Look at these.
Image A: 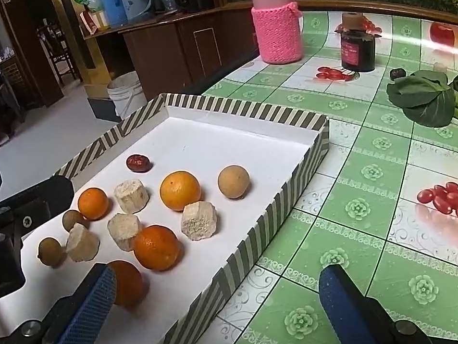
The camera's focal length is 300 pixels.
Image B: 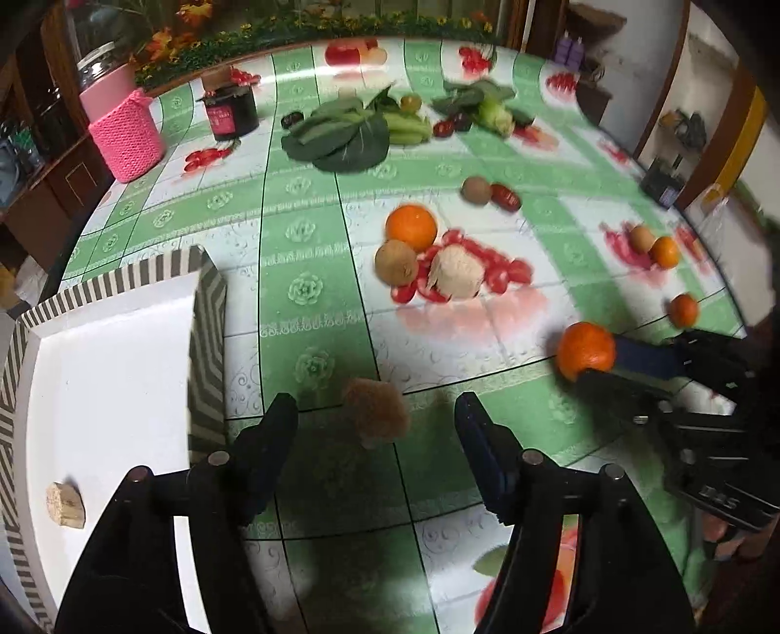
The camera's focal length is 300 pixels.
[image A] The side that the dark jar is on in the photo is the right.
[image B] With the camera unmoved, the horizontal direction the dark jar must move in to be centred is right.
